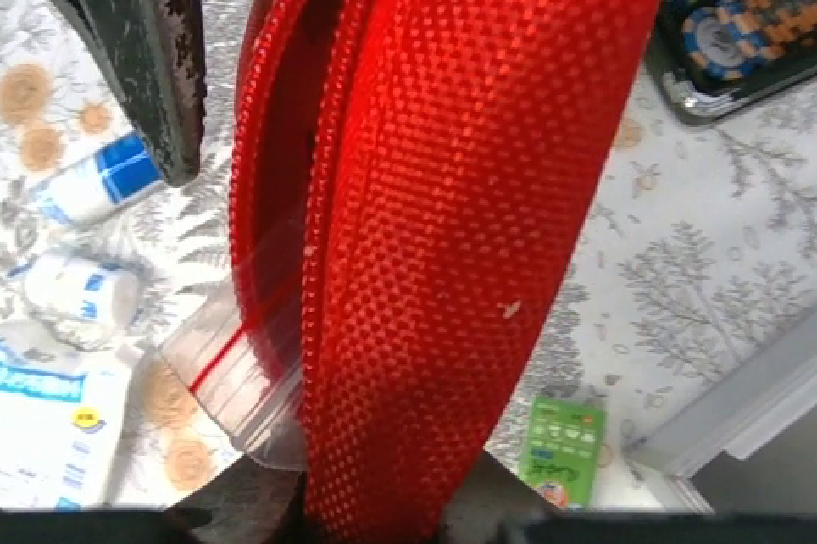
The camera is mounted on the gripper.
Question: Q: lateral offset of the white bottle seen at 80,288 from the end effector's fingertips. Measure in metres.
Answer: left by 0.157 metres

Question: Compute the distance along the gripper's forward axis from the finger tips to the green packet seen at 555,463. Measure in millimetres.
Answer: 76 millimetres

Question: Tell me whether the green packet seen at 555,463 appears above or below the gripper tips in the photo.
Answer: below

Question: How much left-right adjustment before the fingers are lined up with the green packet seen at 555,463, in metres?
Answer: right by 0.085 metres

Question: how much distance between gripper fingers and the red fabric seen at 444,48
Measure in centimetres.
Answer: 9.7 centimetres

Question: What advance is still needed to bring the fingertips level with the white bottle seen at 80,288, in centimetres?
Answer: 17.0 centimetres

